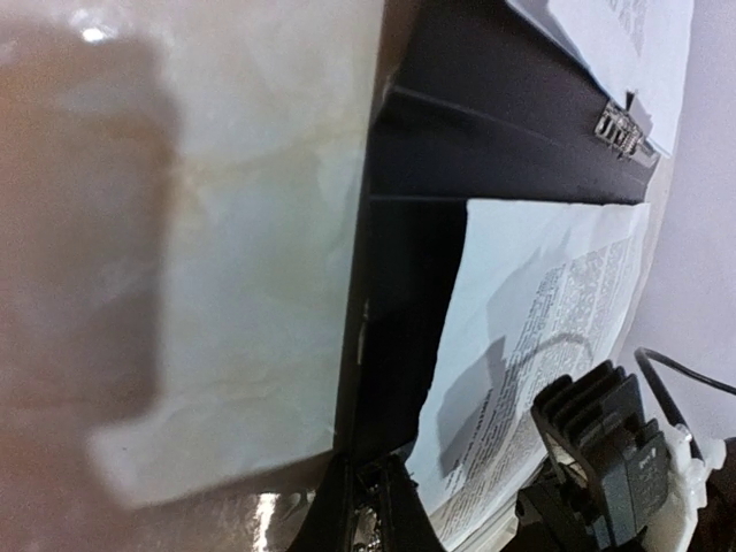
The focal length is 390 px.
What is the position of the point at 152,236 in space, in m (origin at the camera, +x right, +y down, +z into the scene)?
(-0.028, -0.004, 0.046)

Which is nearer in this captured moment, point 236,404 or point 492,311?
point 236,404

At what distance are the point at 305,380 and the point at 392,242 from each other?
0.102ft

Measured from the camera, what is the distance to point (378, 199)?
6.8cm

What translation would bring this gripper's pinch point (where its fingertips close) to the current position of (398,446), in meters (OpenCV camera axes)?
(0.009, -0.002, 0.011)

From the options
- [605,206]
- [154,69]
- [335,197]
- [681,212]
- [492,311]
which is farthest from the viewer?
[681,212]

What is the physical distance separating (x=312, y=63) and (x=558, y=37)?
3.33 inches

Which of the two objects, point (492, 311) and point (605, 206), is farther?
point (605, 206)

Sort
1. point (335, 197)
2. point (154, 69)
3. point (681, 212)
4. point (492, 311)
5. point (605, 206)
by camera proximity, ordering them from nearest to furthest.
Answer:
point (154, 69)
point (335, 197)
point (492, 311)
point (605, 206)
point (681, 212)

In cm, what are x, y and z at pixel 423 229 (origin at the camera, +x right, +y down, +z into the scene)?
(1.2, -0.8, 7.8)

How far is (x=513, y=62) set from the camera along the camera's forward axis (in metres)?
0.081

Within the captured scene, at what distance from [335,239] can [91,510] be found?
0.067m

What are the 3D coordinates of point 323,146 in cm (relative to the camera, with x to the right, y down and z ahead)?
(-0.6, -1.9, 5.8)

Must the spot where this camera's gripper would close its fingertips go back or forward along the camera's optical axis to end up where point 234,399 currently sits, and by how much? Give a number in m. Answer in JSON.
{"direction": "back", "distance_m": 0.030}

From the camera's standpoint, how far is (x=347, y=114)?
5.8cm

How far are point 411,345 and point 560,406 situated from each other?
0.043 m

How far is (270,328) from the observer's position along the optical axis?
2.50 inches

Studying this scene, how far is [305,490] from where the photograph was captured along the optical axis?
85 millimetres

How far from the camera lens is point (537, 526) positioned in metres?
0.118

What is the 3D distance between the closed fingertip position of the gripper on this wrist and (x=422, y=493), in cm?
5.3

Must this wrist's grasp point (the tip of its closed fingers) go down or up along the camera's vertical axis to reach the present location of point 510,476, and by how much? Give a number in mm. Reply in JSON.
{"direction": "down", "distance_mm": 88}

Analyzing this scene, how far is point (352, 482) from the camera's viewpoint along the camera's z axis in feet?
0.271

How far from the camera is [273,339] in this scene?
6.5 cm

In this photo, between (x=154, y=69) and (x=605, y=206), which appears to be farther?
(x=605, y=206)

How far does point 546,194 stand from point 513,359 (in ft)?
0.201

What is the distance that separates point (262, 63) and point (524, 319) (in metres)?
0.118

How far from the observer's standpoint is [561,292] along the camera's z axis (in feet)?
0.500
